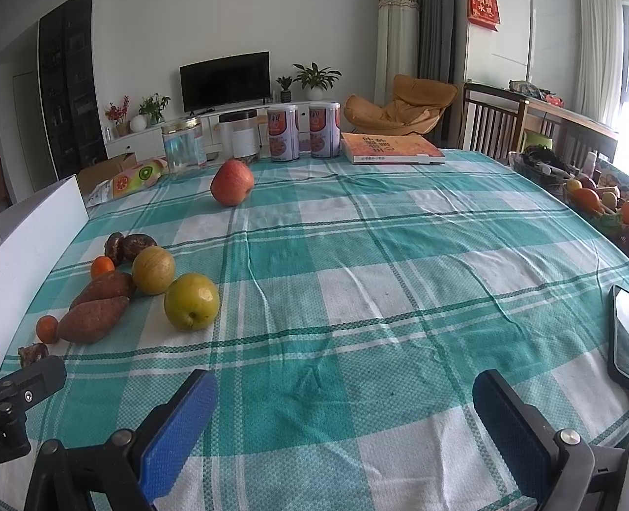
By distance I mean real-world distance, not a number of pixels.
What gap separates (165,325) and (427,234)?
1.026 feet

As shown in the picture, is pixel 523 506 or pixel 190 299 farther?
pixel 190 299

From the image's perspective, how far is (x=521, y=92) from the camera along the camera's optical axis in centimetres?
167.7

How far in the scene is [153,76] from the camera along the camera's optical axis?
7.615 ft

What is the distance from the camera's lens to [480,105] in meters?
1.859

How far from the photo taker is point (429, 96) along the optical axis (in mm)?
2045

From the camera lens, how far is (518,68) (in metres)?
1.897

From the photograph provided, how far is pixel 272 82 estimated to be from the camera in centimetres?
257.8

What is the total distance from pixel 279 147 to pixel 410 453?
58.7 cm

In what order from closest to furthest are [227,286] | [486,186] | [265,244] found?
1. [227,286]
2. [265,244]
3. [486,186]

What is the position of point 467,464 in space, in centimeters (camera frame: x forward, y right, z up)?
(13.5, 9.1, -12.7)

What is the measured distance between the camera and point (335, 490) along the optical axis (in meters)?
0.135

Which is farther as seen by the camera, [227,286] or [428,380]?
[227,286]

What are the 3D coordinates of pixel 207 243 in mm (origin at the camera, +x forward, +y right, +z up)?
(366, -136, 16)

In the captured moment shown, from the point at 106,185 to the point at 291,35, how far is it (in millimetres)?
2662

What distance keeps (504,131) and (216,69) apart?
254.0 cm

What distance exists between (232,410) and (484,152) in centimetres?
240.1

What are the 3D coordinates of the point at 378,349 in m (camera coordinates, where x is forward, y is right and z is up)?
(0.221, 0.049, -0.072)

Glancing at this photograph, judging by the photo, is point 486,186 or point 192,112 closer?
point 486,186

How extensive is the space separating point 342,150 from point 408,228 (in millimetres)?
351

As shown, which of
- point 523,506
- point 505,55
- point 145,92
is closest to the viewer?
point 523,506

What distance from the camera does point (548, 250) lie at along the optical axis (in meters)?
0.322

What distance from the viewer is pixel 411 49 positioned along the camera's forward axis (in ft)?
7.245
